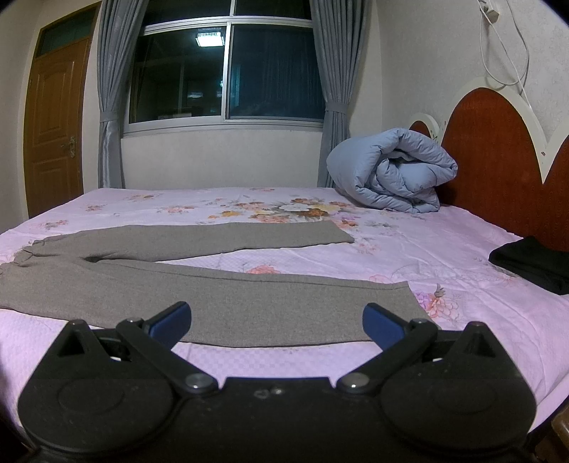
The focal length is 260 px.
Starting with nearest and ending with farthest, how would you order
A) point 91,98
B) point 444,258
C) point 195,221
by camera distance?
point 444,258
point 195,221
point 91,98

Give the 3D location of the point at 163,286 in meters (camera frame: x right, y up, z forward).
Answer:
(-0.186, -0.068, 0.392)

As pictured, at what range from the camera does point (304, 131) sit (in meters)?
1.86

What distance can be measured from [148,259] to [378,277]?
436mm

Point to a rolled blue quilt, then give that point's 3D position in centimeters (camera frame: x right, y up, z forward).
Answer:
(391, 171), at (44.2, 28.3, 94.7)

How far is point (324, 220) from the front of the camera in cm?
78.1

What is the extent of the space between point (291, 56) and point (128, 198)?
62.92 inches

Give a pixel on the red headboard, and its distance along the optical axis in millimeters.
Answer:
(498,160), 717 millimeters

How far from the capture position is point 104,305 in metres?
0.32

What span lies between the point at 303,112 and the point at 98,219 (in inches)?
64.74

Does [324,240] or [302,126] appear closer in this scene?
[324,240]

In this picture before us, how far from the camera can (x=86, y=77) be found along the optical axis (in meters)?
1.44

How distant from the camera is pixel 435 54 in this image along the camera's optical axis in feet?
3.34

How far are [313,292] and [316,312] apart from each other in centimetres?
5.0

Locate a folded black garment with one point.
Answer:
[530,262]

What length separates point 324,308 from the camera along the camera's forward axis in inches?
13.95

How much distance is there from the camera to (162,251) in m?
0.51

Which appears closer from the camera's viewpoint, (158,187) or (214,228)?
(214,228)

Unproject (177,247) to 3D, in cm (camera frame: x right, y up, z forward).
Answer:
(-21.6, -0.8, 53.4)

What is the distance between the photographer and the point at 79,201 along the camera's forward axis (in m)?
1.05
